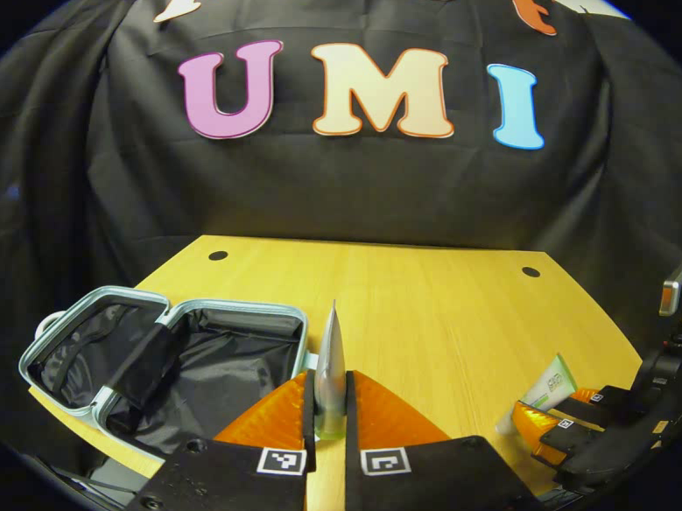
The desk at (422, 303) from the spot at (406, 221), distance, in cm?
30.2 cm

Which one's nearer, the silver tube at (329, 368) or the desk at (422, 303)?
the silver tube

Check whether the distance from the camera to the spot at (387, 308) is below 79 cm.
yes

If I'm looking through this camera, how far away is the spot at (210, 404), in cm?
28.2 cm

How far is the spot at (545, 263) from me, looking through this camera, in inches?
25.1 in

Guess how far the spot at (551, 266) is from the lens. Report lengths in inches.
24.4 in

